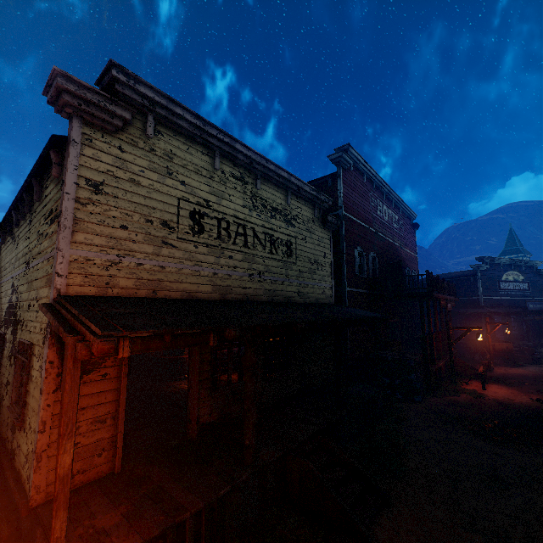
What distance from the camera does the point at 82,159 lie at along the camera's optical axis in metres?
5.17

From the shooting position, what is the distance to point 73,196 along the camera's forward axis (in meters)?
4.97

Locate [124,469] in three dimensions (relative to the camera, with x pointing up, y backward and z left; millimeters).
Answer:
(-3728, -5109, 2770)

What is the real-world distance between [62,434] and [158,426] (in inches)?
180

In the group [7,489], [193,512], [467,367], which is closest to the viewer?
[193,512]

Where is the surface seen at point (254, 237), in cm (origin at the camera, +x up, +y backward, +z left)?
(107, -866, 53)

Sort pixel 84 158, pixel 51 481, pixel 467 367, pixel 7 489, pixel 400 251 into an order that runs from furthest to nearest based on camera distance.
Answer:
1. pixel 400 251
2. pixel 467 367
3. pixel 7 489
4. pixel 84 158
5. pixel 51 481

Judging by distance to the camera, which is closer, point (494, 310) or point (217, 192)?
point (217, 192)

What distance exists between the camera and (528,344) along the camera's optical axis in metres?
23.7

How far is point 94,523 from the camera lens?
385cm

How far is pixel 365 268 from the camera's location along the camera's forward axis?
15.6 m

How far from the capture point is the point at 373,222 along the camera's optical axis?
1762 cm

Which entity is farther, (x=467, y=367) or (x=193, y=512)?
(x=467, y=367)

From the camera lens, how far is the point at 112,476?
193 inches

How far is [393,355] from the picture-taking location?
1301 centimetres

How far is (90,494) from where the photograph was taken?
4449 millimetres

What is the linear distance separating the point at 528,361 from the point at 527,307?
6.89m

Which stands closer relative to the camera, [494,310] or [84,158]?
[84,158]

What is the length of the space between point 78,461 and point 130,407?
3.96 metres

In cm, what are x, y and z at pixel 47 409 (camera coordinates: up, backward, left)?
(-224, -442, 364)

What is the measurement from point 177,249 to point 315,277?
20.5 ft

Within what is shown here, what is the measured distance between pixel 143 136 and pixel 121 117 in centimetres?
62

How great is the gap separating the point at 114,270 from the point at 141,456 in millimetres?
3879
